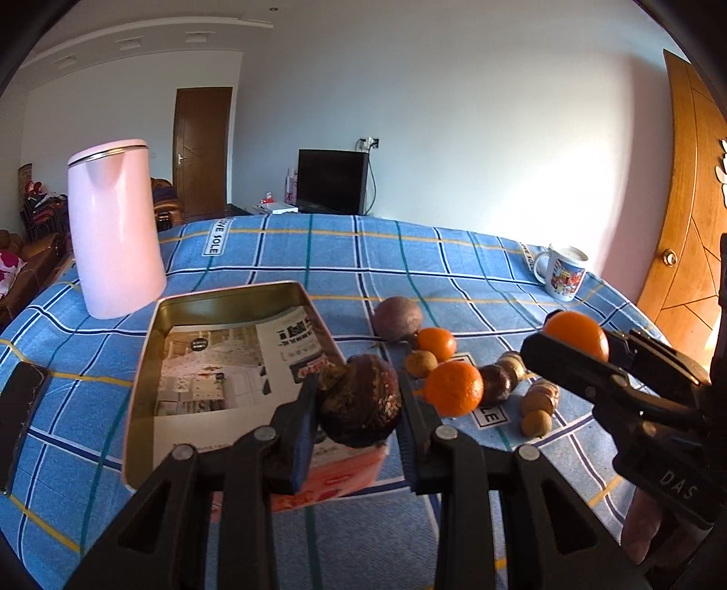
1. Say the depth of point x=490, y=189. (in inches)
45.8 inches
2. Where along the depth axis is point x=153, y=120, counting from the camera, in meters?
2.351 meters
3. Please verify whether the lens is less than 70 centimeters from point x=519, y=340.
yes
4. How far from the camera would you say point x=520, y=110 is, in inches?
34.4 inches
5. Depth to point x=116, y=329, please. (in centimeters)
23.6 centimeters
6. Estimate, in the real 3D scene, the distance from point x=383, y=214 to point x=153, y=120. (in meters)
3.617 meters
